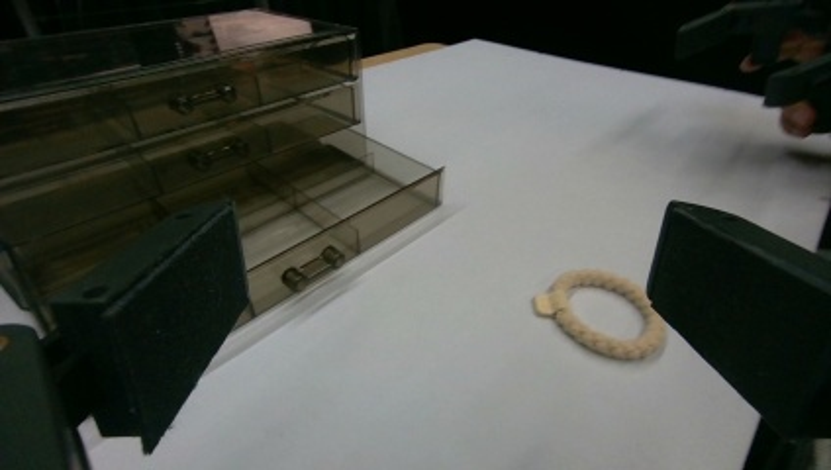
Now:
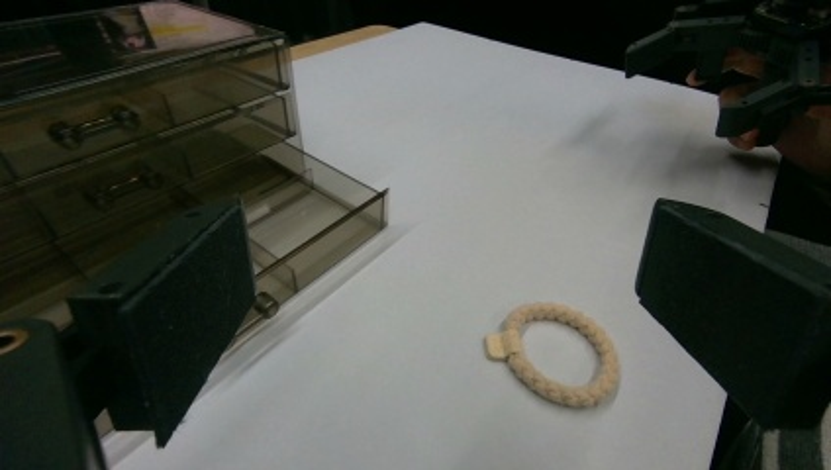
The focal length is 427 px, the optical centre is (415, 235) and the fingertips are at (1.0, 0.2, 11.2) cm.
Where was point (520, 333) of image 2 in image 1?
[567, 295]
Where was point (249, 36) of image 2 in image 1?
[325, 32]
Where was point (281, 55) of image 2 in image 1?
[353, 49]
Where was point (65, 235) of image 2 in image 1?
[168, 191]
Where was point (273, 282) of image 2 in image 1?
[337, 243]
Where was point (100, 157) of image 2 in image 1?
[199, 128]
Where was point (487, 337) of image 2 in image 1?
[535, 297]
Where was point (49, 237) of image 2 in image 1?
[154, 193]
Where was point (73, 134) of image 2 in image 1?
[186, 102]
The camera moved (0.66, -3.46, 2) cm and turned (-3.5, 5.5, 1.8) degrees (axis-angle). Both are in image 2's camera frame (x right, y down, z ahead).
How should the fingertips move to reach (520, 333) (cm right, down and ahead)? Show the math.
Same point in image 1: (567, 295)
Lens distortion: small
Without the rotation = (567, 295) rotated by (3.5, -5.5, -1.8) degrees = (523, 263)
Shift in y = 263 − 333 = -70 px
Pixels from centre = 263 − 235 = 28 px
Depth = (focal length × move down − pixels from centre × move ahead) ÷ shift = (427 × (-3.46) − 28 × 2) ÷ (-70) = (-1477.42 − 56) ÷ (-70) = -1533.42 ÷ (-70) = 21.9 cm
Right of the camera = (x − centre x) × depth ÷ focal length = (520 − 415) × 21.9 ÷ 427 = 5.4 cm
Down from the camera = (y − centre y) × depth ÷ focal length = (333 − 235) × 21.9 ÷ 427 = 5.0 cm
Offset = (right, down, depth) − fingertips = (5.4, 5.0, 21.9) − (1.0, 0.2, 11.2) = (4.4, 4.8, 10.7) cm
Between the fingers? no
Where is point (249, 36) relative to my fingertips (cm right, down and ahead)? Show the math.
Same point in image 1: (325, 32)
Lens distortion: small
Without the rotation = (325, 32) rotated by (3.5, -5.5, -1.8) degrees = (270, -3)
Shift in y = -3 − 36 = -39 px
Pixels from centre = -3 − 235 = -238 px
Depth = (focal length × move down − pixels from centre × move ahead) ÷ shift = (427 × (-3.46) − (-238) × 2) ÷ (-39) = (-1477.42 − (-476)) ÷ (-39) = -1001.42 ÷ (-39) = 25.7 cm
Right of the camera ≈ -10.0 cm
Down from the camera ≈ -12.1 cm
Offset = (right, down, depth) − fingertips = (-10.0, -12.1, 25.7) − (1.0, 0.2, 11.2) = (-11.0, -12.3, 14.5) cm
Between the fingers? no
